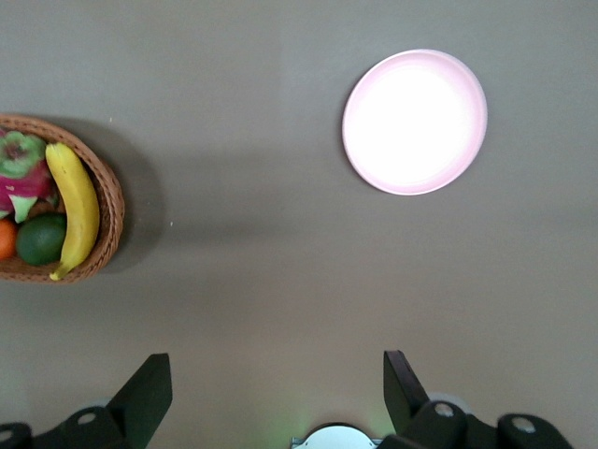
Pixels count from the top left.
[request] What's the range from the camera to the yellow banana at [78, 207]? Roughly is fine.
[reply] 50 cm.
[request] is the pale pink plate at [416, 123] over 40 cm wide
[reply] Nope.
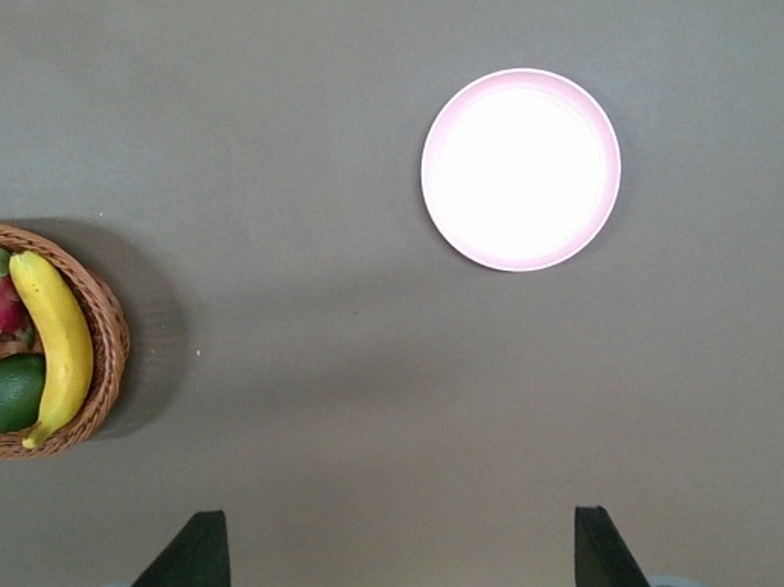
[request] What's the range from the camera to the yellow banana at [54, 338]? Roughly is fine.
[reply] 56 cm.
